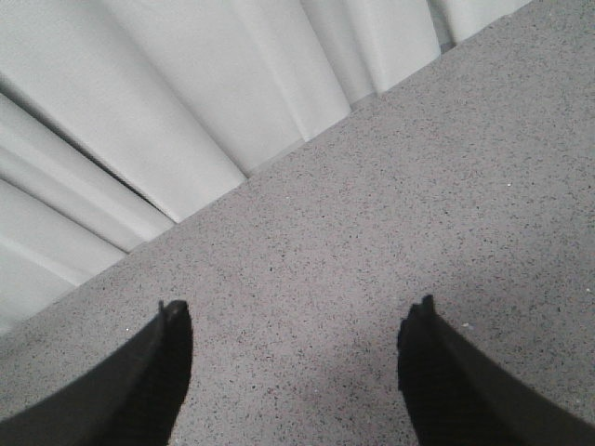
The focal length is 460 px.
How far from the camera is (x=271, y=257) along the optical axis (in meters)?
0.501

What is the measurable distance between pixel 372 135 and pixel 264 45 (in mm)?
173

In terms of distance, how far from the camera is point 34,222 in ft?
1.591

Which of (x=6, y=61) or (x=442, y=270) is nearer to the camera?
(x=6, y=61)

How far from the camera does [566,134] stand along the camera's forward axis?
18.03 inches

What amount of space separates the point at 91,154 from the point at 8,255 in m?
0.159

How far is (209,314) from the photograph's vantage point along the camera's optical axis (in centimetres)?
48.9

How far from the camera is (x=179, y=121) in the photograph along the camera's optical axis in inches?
18.83

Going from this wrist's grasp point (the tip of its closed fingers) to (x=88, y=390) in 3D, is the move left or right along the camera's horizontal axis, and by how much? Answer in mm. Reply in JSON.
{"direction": "left", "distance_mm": 32}

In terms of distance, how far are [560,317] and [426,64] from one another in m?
0.336

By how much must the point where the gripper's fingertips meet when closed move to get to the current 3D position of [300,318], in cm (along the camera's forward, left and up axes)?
(33.5, -0.3, -7.9)

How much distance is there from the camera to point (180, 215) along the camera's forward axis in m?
0.565

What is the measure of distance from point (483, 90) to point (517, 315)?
26.1 cm

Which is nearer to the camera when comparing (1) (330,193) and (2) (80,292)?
(1) (330,193)

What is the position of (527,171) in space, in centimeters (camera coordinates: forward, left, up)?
(45.1, -22.4, 3.2)

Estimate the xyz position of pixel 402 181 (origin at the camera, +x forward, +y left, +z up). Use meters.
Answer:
(0.495, -0.112, 0.025)

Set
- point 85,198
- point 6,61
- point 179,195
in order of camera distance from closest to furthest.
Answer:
point 6,61 → point 85,198 → point 179,195

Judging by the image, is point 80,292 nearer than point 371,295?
No

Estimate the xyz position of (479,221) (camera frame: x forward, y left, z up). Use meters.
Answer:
(0.441, -0.173, -0.016)

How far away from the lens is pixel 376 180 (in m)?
0.507

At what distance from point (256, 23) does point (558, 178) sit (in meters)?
0.317

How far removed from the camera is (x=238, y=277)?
1.645 feet

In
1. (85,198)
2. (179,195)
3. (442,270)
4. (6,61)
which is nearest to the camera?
(6,61)

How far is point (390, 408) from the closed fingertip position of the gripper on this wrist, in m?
0.307

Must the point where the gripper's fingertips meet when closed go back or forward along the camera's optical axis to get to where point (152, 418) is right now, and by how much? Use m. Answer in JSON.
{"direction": "back", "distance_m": 0.030}

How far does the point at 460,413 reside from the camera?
80 mm
